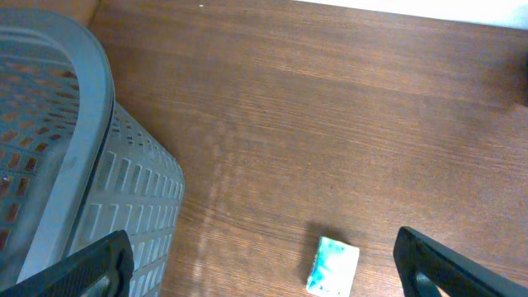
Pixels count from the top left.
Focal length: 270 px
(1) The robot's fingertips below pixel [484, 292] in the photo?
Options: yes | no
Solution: no
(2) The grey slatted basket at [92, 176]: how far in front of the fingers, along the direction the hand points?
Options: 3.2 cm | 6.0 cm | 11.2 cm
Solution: 6.0 cm
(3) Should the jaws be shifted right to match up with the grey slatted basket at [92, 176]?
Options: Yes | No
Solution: No
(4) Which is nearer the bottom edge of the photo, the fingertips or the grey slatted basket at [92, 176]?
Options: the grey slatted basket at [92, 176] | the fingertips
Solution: the fingertips
